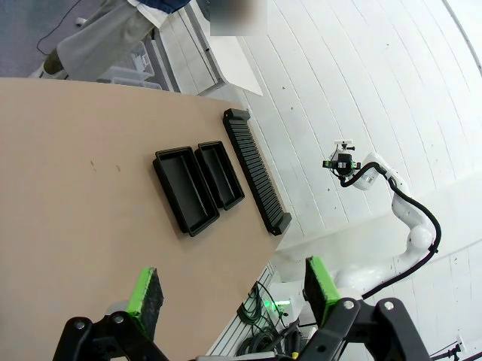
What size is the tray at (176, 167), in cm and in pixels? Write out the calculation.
True size ≈ 19.0 cm
Edges: (169, 150), (203, 229)
Apparent size = √((203 - 169)² + (229 - 150)²) = 86 px
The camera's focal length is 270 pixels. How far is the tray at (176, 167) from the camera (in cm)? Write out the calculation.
Depth = focal length · true size / apparent size = 270 · 19.0 / 86 = 59.7 cm
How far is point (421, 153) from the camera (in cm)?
173.3
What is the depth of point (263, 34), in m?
2.08
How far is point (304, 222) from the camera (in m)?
2.15
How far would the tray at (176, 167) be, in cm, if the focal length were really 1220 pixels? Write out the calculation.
Depth = focal length · true size / apparent size = 1220 · 19.0 / 86 = 269.5 cm
